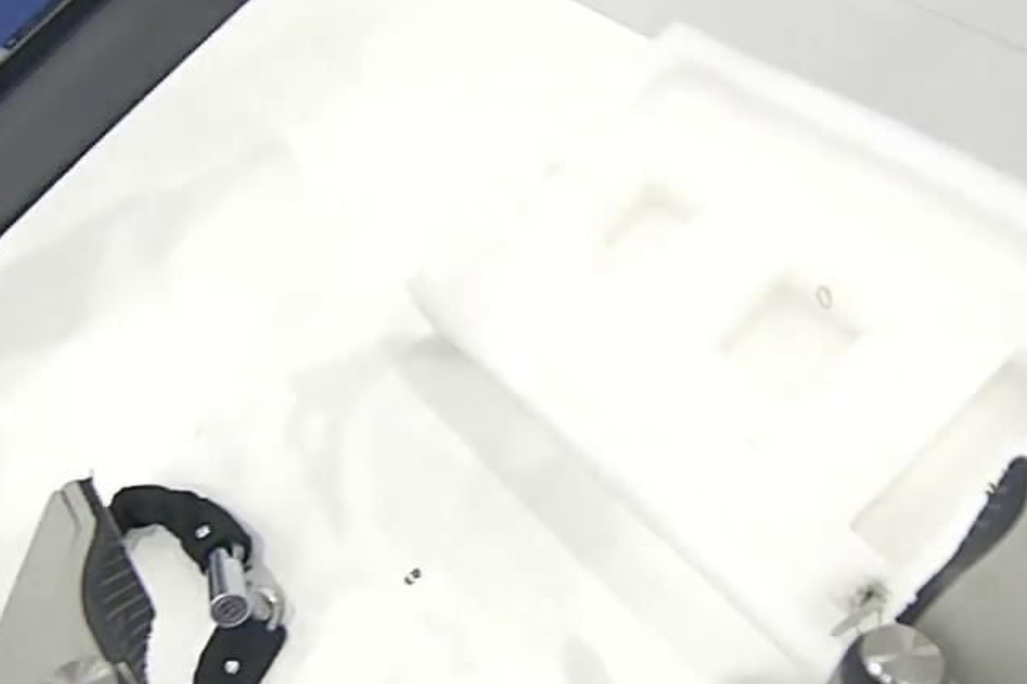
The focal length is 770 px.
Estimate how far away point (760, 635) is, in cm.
31.7
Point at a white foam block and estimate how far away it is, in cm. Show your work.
Position in the image: (800, 326)
Endpoints: (656, 528), (989, 170)
Size in pixels = sqrt((989 - 656)**2 + (528 - 170)**2) = 489 px
Real size ~ 21.3 cm
Distance = focal length * real size / size in pixels = 770 * 21.3 / 489 = 33.5 cm
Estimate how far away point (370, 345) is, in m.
0.439
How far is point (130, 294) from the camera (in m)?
0.520
